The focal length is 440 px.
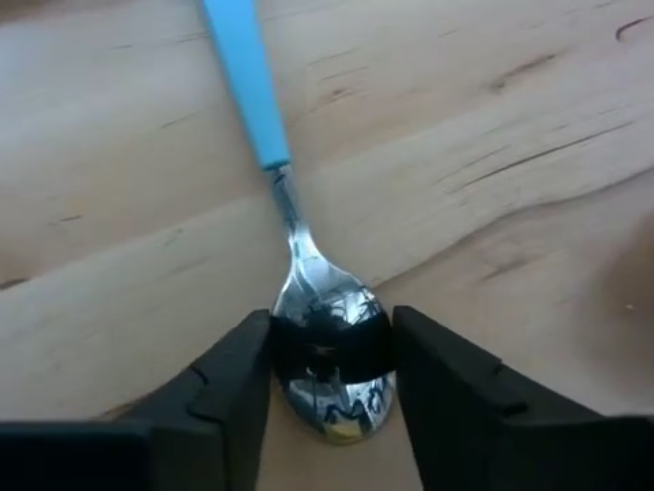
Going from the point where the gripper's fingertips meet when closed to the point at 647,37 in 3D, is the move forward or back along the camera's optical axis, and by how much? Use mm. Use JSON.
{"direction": "forward", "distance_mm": 23}

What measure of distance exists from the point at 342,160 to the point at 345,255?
0.03 meters

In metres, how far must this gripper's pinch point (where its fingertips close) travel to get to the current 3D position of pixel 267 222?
0.03

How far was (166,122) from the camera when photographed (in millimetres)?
116

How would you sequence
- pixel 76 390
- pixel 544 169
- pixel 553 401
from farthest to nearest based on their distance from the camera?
1. pixel 544 169
2. pixel 76 390
3. pixel 553 401

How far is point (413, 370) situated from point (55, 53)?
0.12 metres

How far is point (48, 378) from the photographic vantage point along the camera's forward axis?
0.338ft

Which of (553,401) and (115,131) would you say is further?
(115,131)

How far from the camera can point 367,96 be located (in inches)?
4.82

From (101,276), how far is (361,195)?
0.231 feet

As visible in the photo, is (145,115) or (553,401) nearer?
(553,401)

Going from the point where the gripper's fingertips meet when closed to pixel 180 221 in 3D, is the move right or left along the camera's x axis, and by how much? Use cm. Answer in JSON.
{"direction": "left", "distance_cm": 3.9}

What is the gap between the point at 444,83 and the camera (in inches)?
4.92

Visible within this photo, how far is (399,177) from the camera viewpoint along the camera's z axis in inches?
4.70

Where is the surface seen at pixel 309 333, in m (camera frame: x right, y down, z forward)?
(-0.004, 0.020, 0.102)

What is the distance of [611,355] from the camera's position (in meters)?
0.12

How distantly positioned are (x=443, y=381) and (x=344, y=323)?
0.03 metres

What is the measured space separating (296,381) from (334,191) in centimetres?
4.9

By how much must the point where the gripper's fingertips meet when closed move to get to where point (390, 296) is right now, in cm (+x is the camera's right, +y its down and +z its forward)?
(1.5, -0.7, 0.4)

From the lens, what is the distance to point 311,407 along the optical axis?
10.2 centimetres

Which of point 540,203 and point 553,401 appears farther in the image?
point 540,203

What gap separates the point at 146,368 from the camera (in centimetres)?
10.5

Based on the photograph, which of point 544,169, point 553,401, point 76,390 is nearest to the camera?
point 553,401

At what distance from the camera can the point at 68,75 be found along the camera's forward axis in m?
0.12

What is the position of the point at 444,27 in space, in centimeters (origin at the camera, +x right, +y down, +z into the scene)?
(3.3, -6.1, 12.8)

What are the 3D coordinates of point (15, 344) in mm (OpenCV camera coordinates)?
(-78, 25, 104)

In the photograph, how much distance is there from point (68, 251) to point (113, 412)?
0.139 ft
